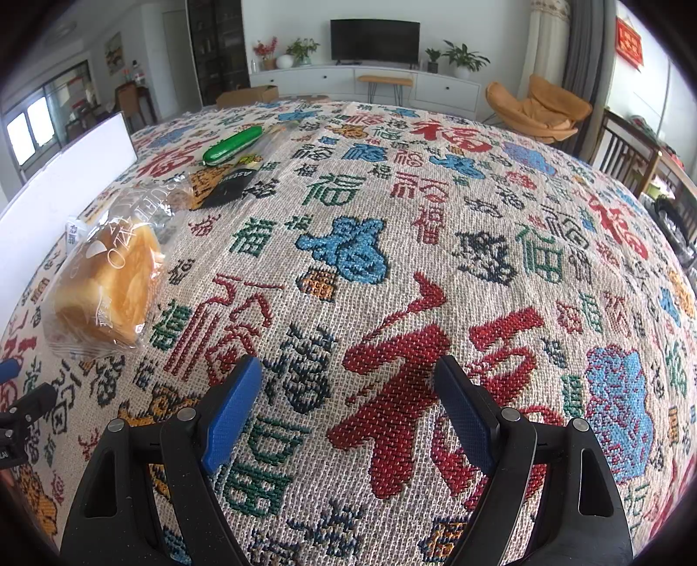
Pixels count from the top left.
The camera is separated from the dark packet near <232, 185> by 0.193 metres.
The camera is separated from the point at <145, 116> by 2.481 metres.
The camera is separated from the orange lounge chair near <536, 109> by 1.229 metres.
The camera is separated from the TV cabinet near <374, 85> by 1.928 metres.
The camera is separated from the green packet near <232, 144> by 0.255 metres.
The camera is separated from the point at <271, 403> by 0.105 metres.
